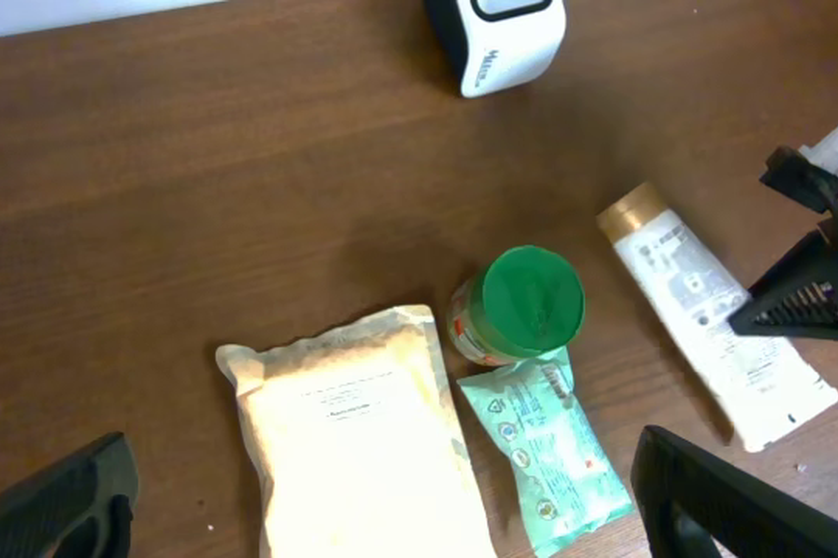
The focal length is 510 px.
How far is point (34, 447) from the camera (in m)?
0.312
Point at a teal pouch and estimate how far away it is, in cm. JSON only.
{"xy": [574, 498], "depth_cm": 32.1}
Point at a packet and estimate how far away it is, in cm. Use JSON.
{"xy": [349, 420], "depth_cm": 32.5}
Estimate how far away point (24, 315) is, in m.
0.332
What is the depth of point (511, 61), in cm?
40.4
